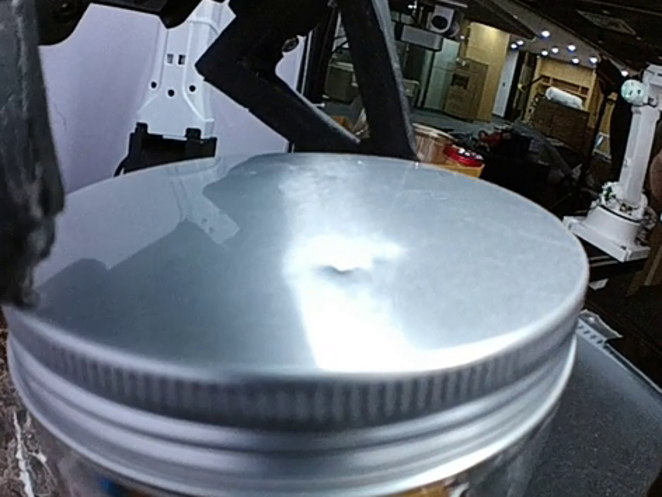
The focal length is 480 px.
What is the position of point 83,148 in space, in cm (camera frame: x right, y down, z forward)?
(-32.4, -13.8, 57.0)

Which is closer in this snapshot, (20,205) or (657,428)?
(20,205)

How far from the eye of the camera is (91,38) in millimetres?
525

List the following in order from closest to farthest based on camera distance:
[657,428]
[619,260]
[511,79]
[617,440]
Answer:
[617,440], [657,428], [619,260], [511,79]

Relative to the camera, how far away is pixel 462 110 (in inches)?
169.93

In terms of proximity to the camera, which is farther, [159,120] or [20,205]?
[159,120]

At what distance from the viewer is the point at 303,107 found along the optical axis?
132mm

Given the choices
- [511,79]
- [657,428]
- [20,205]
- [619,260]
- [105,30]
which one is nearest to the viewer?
[20,205]

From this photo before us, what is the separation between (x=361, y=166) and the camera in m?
0.092

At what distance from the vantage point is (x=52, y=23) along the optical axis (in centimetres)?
9.5

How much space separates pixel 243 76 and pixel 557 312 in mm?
119

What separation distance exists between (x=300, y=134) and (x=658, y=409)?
0.494 meters

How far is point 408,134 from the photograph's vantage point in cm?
11.5

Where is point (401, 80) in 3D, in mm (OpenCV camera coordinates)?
(18, -42, 115)

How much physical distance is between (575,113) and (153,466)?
4939 mm

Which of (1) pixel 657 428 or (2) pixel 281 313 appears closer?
(2) pixel 281 313

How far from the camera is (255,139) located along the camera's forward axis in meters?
0.696

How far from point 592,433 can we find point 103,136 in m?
0.656

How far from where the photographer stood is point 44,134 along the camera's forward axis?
3.5 centimetres

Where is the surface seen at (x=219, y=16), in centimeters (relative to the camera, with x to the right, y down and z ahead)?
(-9.1, -20.1, 37.5)

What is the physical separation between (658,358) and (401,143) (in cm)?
57.4

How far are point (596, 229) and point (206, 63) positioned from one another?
864 millimetres

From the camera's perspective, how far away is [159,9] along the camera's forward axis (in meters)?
0.129
